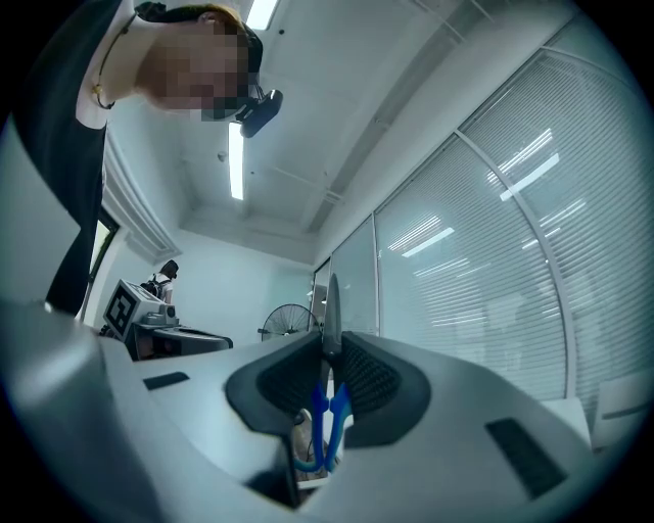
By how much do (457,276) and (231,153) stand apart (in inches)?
91.45

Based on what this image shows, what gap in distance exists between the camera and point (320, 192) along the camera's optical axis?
8.134 feet

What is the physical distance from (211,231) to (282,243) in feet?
4.987

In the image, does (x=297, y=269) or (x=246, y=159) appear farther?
(x=297, y=269)

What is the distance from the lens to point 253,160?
2053mm

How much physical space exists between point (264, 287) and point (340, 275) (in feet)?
5.131

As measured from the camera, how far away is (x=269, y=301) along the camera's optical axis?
8.459 ft

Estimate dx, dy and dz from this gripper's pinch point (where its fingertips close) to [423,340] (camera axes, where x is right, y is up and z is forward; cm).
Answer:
(52.1, -41.9, 62.0)

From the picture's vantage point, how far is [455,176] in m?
0.731

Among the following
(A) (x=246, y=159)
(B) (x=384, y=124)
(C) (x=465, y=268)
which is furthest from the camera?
(A) (x=246, y=159)

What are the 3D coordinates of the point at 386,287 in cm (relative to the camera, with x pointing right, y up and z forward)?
(42.2, -23.8, 113.5)

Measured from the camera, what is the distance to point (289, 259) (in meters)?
3.077

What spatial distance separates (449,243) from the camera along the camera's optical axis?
73.2 cm

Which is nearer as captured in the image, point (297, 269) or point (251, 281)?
point (251, 281)

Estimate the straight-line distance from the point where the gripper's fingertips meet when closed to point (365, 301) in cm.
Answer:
130.6

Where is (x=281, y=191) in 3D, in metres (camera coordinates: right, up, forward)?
(-0.931, 1.206, 2.643)

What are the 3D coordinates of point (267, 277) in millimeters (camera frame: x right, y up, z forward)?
(-1214, -387, 2747)

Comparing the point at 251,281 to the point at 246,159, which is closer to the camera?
the point at 246,159

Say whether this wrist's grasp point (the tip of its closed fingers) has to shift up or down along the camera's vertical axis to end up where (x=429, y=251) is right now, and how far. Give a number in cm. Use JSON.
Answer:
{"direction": "up", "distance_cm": 8.3}

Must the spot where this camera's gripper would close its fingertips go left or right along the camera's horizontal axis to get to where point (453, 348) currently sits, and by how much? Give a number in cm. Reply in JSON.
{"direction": "right", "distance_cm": 58.8}

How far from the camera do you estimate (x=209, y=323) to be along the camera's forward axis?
203.5 centimetres

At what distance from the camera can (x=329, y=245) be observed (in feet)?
8.450

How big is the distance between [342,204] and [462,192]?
1.923m

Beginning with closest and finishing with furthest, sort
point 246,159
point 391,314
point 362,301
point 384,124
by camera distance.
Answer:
point 391,314 < point 362,301 < point 384,124 < point 246,159

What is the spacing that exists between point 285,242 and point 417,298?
286.0 centimetres

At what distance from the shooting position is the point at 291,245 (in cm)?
324.2

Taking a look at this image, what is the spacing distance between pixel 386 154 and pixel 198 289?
11.402 feet
